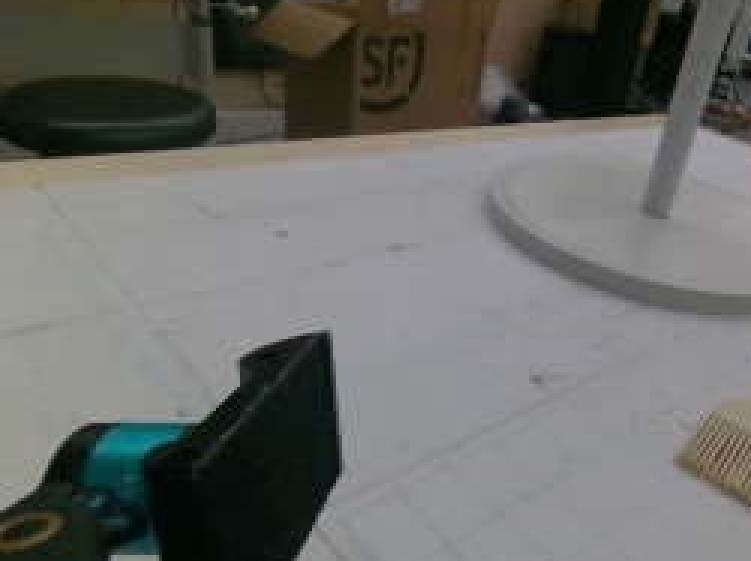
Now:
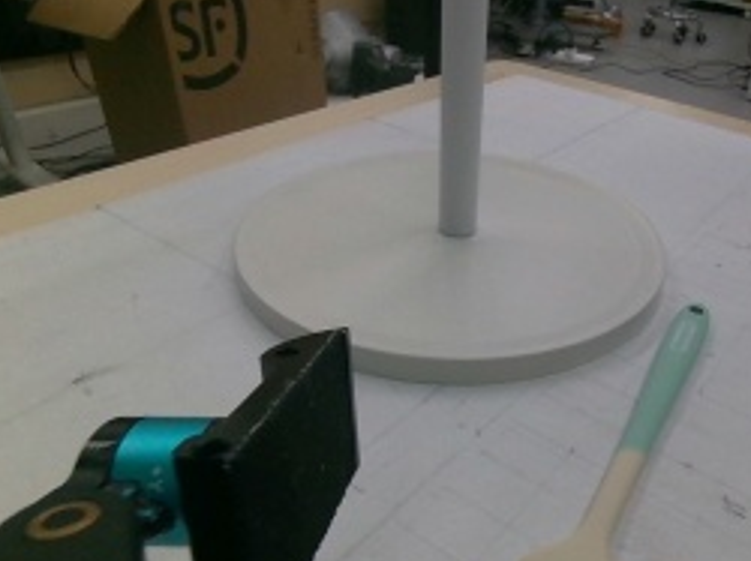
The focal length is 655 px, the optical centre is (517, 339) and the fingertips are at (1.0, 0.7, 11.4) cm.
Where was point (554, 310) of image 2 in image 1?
[734, 273]
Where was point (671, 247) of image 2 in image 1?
out of view
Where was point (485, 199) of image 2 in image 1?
[673, 199]
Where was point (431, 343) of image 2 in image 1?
[643, 272]
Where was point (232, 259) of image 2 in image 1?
[488, 199]
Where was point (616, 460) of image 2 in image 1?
out of view
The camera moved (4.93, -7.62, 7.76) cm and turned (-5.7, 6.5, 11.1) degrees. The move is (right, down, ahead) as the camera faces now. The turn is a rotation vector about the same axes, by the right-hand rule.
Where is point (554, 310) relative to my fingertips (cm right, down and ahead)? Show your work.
Match in image 1: (734, 273)
Lens distortion: small
Without the rotation = (734, 273) rotated by (5.7, -6.5, -11.1) degrees = (635, 176)
Disparity in y = 176 - 310 = -134 px
Pixels from centre = 176 - 339 = -163 px
Depth = (focal length · move down - pixels from centre · move ahead) / disparity = (655 · (-7.62) - (-163) · 7.76) / (-134) = (-4991.1 - (-1264.88)) / (-134) = -3726.22 / (-134) = 27.8 cm
Right of the camera = (x - centre x) · depth / focal length = (554 - 517) · 27.8 / 655 = 1.6 cm
Down from the camera = (y - centre y) · depth / focal length = (310 - 339) · 27.8 / 655 = -1.2 cm
From the fingertips = (right, down, depth) - fingertips = (1.6, -1.2, 27.8) - (1.0, 0.7, 11.4) = (0.6, -1.9, 16.4) cm
Is that point where the fingertips would close? no
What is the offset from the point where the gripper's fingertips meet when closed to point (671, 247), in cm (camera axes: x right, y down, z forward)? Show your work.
Match in image 1: out of view, so can't triangulate
Depth by eye ≈ 35.9 cm
Right of the camera = (x - centre x) · depth / focal length = (671 - 517) · 35.9 / 655 = 8.4 cm
Down from the camera = (y - centre y) · depth / focal length = (247 - 339) · 35.9 / 655 = -5.0 cm
From the fingertips = (right, down, depth) - fingertips = (8.4, -5.0, 35.9) - (1.0, 0.7, 11.4) = (7.4, -5.7, 24.5) cm
Is that point where the fingertips would close? no
